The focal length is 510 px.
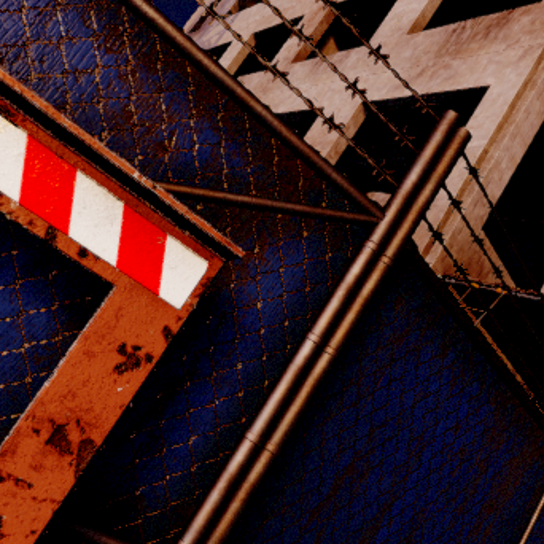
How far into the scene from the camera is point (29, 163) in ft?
3.10

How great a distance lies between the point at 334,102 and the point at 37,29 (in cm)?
1052

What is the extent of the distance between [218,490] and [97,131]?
969mm

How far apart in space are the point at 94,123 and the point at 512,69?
836 cm

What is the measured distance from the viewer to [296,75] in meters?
13.4

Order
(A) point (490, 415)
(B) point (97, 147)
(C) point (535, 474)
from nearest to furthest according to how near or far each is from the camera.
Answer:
(B) point (97, 147)
(A) point (490, 415)
(C) point (535, 474)

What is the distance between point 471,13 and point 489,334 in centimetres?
907

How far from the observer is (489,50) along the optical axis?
8.72m

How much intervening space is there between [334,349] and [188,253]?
592 mm

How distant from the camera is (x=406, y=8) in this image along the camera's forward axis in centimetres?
1156

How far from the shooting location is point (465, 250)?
7344 millimetres

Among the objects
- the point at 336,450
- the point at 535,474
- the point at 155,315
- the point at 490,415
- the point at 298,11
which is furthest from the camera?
the point at 298,11

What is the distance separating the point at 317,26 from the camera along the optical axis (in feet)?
47.5

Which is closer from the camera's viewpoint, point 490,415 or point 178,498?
point 178,498

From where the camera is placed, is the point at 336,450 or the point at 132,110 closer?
the point at 132,110

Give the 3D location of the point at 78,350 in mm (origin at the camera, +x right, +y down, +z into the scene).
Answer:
(-358, 152, 961)

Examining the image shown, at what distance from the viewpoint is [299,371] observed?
138 centimetres

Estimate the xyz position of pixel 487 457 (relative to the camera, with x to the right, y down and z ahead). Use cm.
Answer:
(100, 86, 222)

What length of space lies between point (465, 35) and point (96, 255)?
33.4ft

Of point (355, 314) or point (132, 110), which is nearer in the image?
point (132, 110)

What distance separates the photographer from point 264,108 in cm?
139

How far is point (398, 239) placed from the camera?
1.53 meters

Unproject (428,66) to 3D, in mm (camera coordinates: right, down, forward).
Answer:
(2922, -3743, 9643)
